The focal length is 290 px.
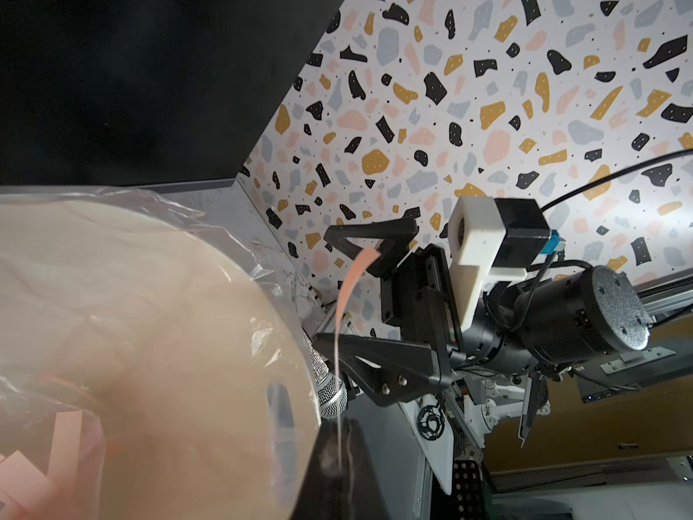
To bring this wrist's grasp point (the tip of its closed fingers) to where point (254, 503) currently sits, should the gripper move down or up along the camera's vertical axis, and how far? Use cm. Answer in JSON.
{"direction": "down", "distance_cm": 12.5}

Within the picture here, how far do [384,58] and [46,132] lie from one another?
0.594 meters

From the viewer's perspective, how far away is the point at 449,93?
23.55 inches

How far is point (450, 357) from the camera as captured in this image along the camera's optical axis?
193mm

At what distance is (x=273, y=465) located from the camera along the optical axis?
0.226 metres

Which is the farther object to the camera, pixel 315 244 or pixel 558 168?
pixel 315 244

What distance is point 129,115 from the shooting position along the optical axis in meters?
0.221

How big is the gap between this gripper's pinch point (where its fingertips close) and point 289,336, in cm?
14.7

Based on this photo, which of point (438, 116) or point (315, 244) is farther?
point (315, 244)

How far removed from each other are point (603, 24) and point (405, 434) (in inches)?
36.67

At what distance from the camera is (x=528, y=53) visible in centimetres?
54.3

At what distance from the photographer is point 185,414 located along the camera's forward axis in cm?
27.2

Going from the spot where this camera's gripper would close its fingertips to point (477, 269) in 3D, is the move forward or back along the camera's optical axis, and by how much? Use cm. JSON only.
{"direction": "forward", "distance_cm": 8.1}

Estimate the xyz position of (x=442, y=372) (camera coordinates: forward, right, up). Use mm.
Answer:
(181, 60, -66)

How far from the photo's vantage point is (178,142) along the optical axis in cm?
27.9

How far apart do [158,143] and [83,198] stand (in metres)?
0.140

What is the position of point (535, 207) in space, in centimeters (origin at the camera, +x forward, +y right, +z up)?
(16.7, 10.7, 2.7)

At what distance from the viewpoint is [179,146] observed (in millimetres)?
284

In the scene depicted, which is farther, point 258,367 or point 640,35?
point 640,35

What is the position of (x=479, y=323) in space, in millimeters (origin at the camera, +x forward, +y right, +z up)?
(232, 106, -48)

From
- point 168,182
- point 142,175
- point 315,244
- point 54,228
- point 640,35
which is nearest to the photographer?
point 54,228

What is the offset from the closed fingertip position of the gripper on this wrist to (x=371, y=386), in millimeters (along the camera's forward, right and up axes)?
(114, 19, -32)

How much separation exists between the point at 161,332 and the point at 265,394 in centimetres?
11.3

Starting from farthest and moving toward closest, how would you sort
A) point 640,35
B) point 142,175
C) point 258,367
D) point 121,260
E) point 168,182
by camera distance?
point 640,35 > point 168,182 > point 142,175 > point 258,367 > point 121,260

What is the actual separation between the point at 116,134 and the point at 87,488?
0.950 feet

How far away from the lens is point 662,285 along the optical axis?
22.61 inches

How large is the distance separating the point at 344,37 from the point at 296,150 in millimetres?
246
